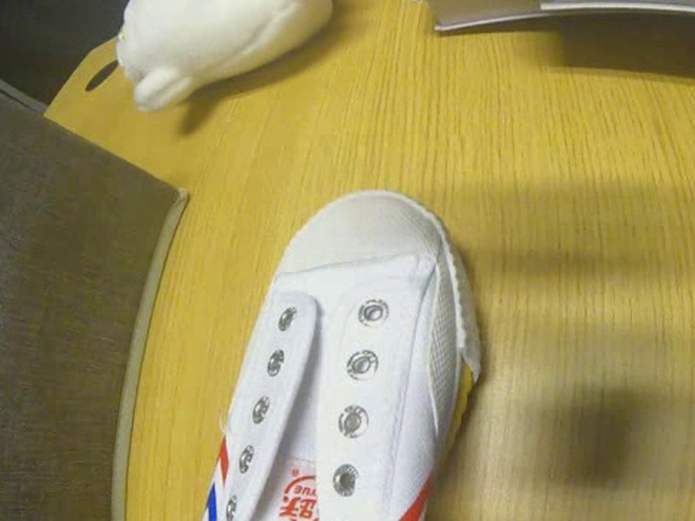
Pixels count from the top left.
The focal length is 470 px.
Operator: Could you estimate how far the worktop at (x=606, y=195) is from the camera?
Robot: Roughly 19.1 centimetres
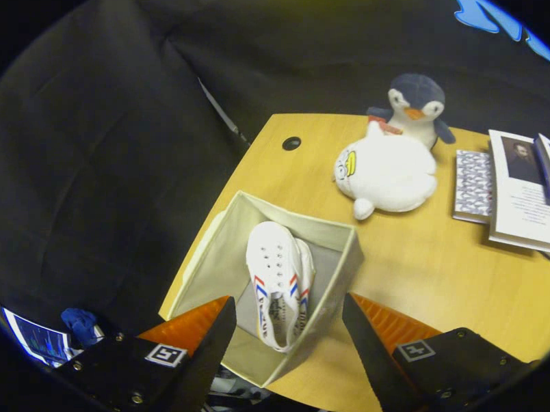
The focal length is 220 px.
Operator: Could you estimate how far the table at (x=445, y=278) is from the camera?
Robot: Roughly 28.6 centimetres
